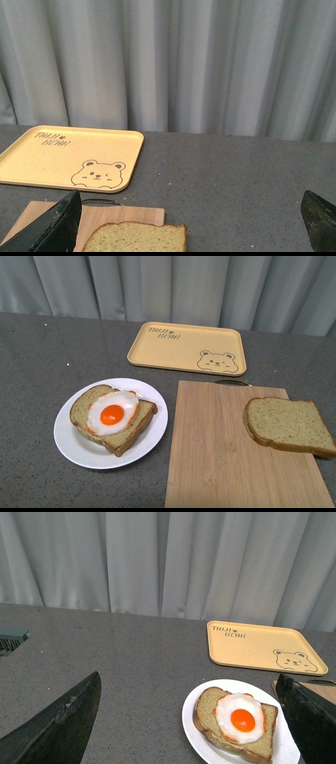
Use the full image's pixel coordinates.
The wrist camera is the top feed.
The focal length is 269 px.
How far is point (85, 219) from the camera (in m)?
0.441
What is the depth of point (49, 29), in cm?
61.2
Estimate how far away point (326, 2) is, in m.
0.556
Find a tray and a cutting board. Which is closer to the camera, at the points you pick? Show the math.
Tray: at (62, 157), depth ≈ 61.4 cm
Cutting board: at (123, 213), depth ≈ 45.4 cm
Compare the depths: 45.4 < 61.4
Closer: cutting board
